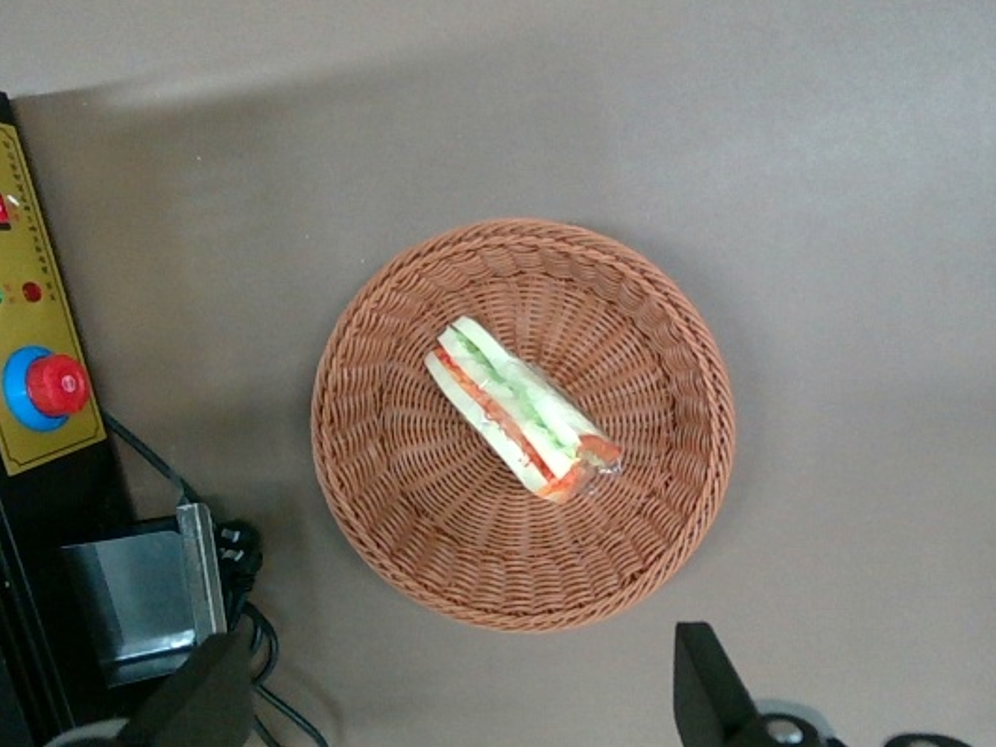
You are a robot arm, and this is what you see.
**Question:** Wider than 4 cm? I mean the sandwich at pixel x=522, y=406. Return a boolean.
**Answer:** True

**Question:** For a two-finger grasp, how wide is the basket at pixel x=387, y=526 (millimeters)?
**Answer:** Around 292 mm.

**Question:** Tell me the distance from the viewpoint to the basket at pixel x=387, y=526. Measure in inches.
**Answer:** Around 21 in.

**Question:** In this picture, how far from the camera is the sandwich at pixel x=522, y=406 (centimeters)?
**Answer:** Around 46 cm.

